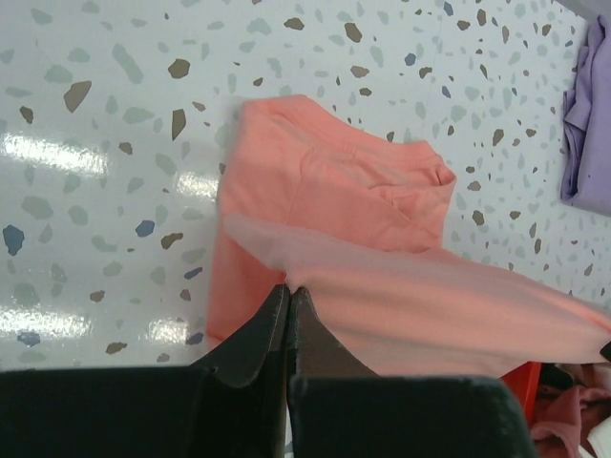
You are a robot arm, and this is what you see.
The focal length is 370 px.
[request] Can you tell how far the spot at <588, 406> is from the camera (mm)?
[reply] 390
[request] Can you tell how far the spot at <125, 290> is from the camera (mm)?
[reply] 299
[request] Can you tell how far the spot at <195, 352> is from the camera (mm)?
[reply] 323
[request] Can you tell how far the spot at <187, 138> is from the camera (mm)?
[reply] 311
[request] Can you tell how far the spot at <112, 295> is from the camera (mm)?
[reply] 295
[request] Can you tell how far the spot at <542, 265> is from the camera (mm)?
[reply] 491
